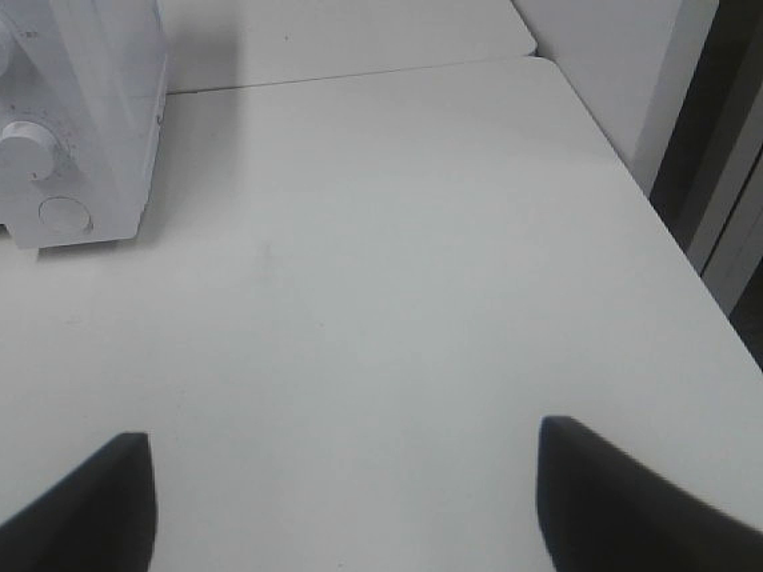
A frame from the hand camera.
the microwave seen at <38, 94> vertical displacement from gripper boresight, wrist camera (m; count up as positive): +0.04
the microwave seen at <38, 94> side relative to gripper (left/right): left
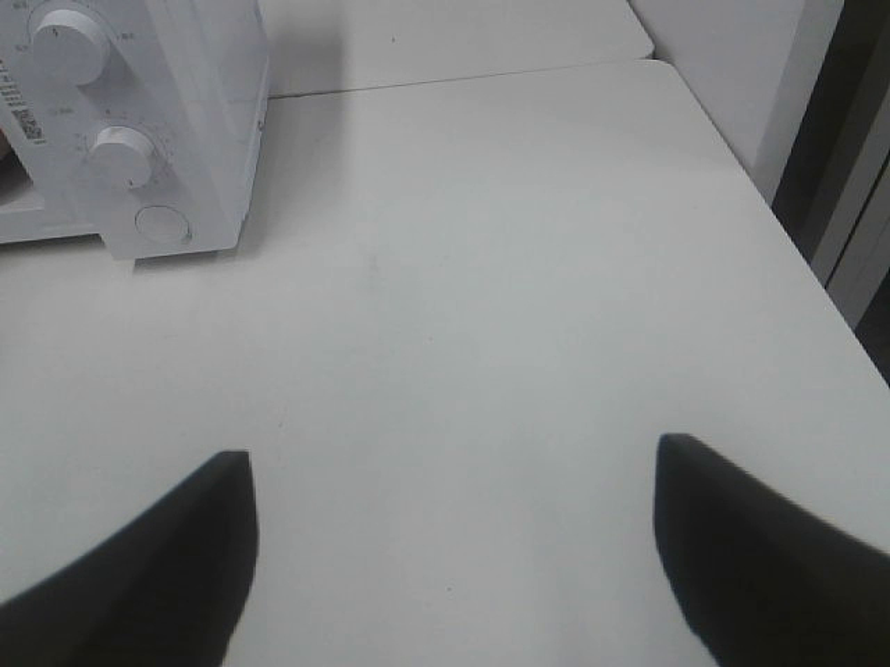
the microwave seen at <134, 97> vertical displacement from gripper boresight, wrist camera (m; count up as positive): +0.04
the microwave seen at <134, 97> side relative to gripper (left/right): left
